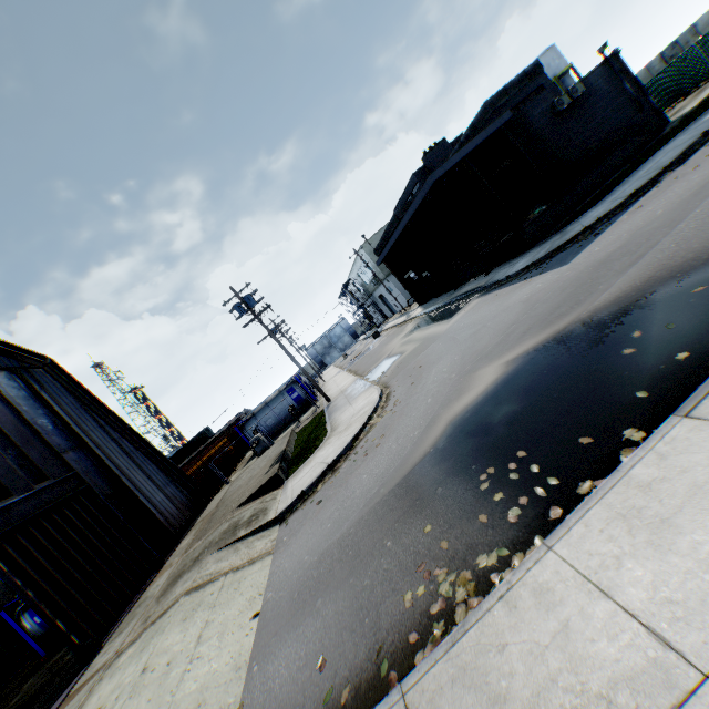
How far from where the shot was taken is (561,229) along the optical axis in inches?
628

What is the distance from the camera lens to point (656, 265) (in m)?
7.00

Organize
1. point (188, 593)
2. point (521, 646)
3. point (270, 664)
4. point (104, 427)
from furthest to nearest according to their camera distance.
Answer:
point (104, 427) → point (188, 593) → point (270, 664) → point (521, 646)

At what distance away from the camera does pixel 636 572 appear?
104 inches

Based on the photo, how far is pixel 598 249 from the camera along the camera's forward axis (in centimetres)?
1041

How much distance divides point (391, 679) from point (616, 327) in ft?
20.2

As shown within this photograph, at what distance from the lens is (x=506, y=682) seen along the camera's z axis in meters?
2.66

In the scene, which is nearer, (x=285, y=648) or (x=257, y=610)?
(x=285, y=648)

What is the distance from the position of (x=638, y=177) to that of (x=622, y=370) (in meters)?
13.0

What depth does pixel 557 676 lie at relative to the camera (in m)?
2.47

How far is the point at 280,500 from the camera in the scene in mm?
11719

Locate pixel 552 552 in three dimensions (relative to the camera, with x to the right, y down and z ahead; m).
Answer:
(1.83, 1.83, 3.27)

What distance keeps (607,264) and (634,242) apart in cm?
84

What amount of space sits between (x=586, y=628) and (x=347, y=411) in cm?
1396

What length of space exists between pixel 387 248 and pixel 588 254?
1866cm

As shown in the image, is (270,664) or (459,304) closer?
(270,664)

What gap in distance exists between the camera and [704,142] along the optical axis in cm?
1192

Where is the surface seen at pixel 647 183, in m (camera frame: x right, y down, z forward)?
(10.09, -5.89, 12.20)

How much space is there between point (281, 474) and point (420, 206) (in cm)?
1739

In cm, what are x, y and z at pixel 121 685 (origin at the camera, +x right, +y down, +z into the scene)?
(-441, 625, 670)

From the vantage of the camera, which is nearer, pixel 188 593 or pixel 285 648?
pixel 285 648

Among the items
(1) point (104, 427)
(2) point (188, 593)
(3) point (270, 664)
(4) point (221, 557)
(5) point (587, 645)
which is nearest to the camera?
(5) point (587, 645)

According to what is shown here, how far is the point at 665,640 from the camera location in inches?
87.7
